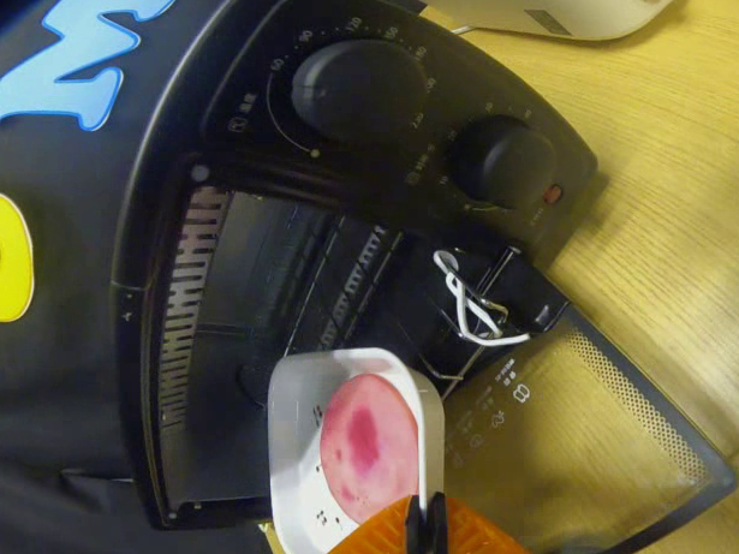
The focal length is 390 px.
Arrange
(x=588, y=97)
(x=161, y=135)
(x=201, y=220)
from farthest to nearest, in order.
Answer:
(x=588, y=97)
(x=201, y=220)
(x=161, y=135)

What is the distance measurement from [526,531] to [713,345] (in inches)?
5.71

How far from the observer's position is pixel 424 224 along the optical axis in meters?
0.145

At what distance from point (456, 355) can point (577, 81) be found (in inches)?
9.32

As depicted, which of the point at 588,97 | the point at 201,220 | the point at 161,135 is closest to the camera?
the point at 161,135

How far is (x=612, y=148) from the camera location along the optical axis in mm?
184

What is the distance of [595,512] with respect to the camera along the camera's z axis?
0.122m

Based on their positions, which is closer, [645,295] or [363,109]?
[363,109]

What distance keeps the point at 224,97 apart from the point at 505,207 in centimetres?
11.3

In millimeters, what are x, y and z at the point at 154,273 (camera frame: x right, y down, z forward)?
(-78, -5, 124)

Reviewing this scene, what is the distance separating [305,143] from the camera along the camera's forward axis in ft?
0.371

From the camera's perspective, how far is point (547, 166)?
0.139m

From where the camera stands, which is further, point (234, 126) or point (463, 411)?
point (463, 411)

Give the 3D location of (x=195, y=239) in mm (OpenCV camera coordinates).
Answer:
(-64, -18, 132)

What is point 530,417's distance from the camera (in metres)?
0.179

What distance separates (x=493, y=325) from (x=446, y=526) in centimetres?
9.2

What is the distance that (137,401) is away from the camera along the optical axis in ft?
0.487

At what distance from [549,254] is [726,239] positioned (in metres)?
0.100

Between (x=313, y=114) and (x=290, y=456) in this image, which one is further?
(x=290, y=456)

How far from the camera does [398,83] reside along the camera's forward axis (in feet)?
0.335

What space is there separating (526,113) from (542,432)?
0.174m

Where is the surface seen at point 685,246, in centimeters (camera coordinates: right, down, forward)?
(14.4, -2.4, 13.6)

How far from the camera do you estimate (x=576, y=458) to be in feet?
0.478
